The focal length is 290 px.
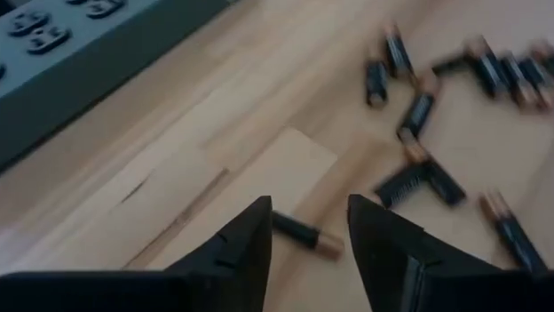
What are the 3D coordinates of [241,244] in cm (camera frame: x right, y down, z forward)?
(-0.9, 2.1, 6.8)

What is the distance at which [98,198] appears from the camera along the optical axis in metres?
0.190

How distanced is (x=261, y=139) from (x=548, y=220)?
6.57 inches

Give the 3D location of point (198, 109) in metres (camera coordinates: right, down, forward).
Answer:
(-0.060, -0.036, 0.222)

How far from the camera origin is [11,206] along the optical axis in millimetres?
196

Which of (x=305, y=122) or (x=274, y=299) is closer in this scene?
(x=274, y=299)

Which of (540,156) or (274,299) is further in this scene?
(540,156)

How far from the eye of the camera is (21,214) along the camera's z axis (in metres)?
0.191

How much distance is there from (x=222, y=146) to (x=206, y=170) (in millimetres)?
21

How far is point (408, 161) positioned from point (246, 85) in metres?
0.132

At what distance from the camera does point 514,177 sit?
0.160 meters

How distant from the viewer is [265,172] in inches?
7.27

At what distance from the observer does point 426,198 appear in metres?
0.161

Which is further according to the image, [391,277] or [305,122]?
[305,122]

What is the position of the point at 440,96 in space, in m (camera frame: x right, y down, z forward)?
(0.114, -0.041, 0.197)

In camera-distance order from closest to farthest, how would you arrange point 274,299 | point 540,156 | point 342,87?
1. point 274,299
2. point 540,156
3. point 342,87

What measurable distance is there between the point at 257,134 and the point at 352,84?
80 millimetres

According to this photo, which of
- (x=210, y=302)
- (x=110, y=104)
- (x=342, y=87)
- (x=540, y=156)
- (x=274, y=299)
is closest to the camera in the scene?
(x=210, y=302)

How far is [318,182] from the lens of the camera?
0.176 metres

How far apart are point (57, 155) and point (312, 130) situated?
0.627 ft

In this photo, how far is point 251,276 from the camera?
0.069 m

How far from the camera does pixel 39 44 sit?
0.222m

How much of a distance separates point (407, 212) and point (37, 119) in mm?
263
